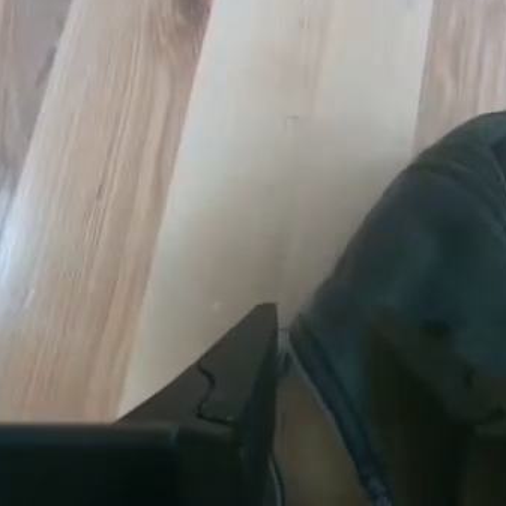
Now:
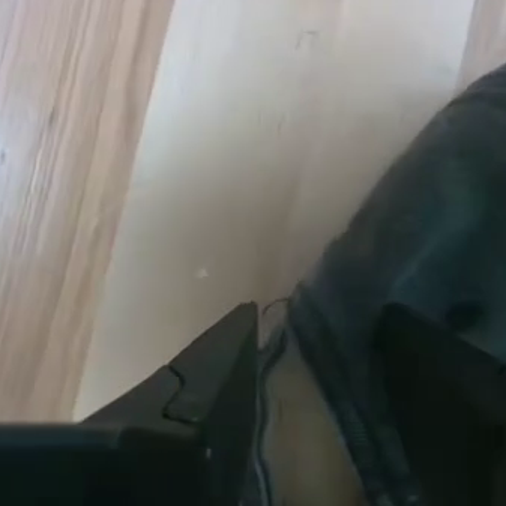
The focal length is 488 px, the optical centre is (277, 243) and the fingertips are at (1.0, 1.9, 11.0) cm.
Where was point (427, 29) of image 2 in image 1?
[384, 110]
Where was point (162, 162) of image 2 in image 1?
[183, 222]
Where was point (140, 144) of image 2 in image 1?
[166, 208]
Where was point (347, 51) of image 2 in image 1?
[322, 131]
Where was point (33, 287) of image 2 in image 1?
[85, 322]
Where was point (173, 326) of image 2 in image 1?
[194, 350]
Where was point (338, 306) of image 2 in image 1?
[329, 331]
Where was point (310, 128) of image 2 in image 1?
[296, 192]
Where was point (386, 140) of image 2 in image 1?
[357, 198]
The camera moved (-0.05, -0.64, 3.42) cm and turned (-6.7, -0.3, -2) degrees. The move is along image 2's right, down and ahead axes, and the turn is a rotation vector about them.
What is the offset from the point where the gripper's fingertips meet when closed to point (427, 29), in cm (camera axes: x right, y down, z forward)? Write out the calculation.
Match in image 1: (384, 110)
Lens distortion: small
With the camera's turn undone = (384, 110) rotated by (6.7, 0.3, 2) degrees = (397, 50)
Shift in x = 397 − 427 = -30 px
Pixels from centre = 397 − 277 = 120 px
Depth = (focal length × move right − pixels from centre × move ahead) ÷ shift = (488 × (-0.05) − 120 × 3.42) ÷ (-30) = (-24.4 − 410.4) ÷ (-30) = -434.8 ÷ (-30) = 14.5 cm
Right of the camera = (x − centre x) × depth ÷ focal length = (427 − 277) × 14.5 ÷ 488 = 4.5 cm
Down from the camera = (y − centre y) × depth ÷ focal length = (29 − 243) × 14.5 ÷ 488 = -6.4 cm
From the fingertips = (right, down, depth) − fingertips = (4.5, -6.4, 14.5) − (1.0, 1.9, 11.0) = (3.5, -8.3, 3.5) cm
Would closing now pinch that exact spot? no
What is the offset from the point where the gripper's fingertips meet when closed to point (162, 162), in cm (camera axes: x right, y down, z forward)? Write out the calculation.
Match in image 1: (183, 222)
Lens distortion: small
With the camera's turn undone = (183, 222) rotated by (6.7, 0.3, 2) degrees = (186, 161)
Shift in x = 186 − 162 = 24 px
Pixels from centre = 186 − 277 = -91 px
Depth = (focal length × move right − pixels from centre × move ahead) ÷ shift = (488 × (-0.05) − (-91) × 3.42) ÷ 24 = (-24.4 − (-311.22)) ÷ 24 = 286.82 ÷ 24 = 12.0 cm
Right of the camera = (x − centre x) × depth ÷ focal length = (162 − 277) × 12.0 ÷ 488 = -2.8 cm
Down from the camera = (y − centre y) × depth ÷ focal length = (162 − 243) × 12.0 ÷ 488 = -2.0 cm
From the fingertips = (right, down, depth) − fingertips = (-2.8, -2.0, 12.0) − (1.0, 1.9, 11.0) = (-3.8, -3.9, 1.0) cm
Would closing now pinch that exact spot? no
